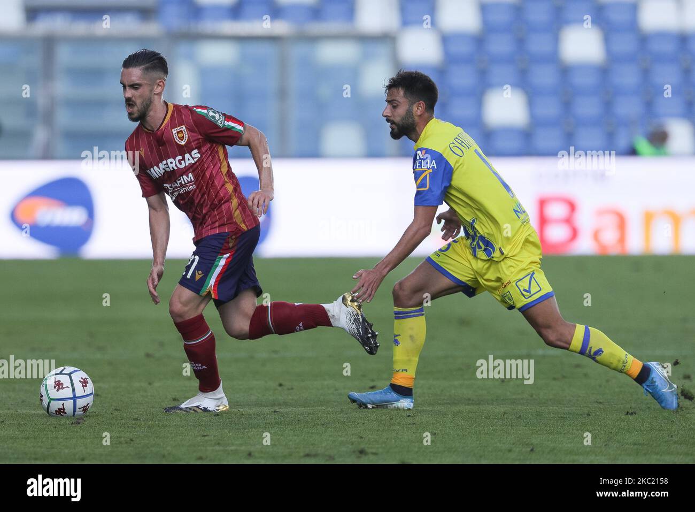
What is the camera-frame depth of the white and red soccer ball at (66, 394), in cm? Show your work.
Edge pixels: (39, 391), (94, 391)
Physical size across the view ≈ 30.9 cm
Size in the image = 94 − 39 = 55 px
Focal length ≈ 1000 px
Distance = focal length × physical size / size in the image = 1000 × 30.9 / 55 = 561.8 cm
